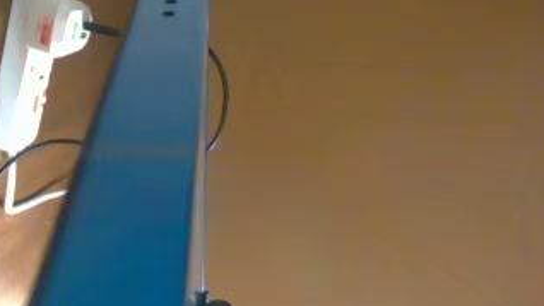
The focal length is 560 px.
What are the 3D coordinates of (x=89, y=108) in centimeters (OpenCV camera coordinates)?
(-24.6, -6.0, 72.2)

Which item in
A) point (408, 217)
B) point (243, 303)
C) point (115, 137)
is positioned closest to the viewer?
point (115, 137)

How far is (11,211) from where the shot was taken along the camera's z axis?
22.47 inches

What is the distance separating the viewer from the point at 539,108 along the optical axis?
80.6 cm

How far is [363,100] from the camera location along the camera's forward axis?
2.708 feet

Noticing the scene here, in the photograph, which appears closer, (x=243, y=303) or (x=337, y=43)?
(x=337, y=43)

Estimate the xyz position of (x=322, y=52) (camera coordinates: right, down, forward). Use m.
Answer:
(0.069, -0.146, 0.816)

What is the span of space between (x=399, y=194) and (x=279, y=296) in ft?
0.820

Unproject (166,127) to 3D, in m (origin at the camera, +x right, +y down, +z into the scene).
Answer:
(-0.017, -0.004, 0.090)

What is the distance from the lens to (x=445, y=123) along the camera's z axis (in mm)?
821

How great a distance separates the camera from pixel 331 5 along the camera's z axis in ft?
2.625

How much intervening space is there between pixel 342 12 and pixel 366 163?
0.220 meters

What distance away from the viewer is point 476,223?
84.8cm

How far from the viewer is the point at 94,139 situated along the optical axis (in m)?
0.085

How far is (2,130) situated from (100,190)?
0.458 meters

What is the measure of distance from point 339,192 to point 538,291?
1.006 feet

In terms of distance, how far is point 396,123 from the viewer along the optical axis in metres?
0.829

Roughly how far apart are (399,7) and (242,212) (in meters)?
0.380

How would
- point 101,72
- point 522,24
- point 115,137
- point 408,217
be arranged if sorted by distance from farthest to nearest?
point 408,217 > point 522,24 > point 101,72 > point 115,137

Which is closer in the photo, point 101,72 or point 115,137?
point 115,137

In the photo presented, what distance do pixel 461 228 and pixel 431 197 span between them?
6.0 cm

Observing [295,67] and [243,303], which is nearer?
[295,67]

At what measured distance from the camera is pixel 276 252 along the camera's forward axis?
2.936 feet
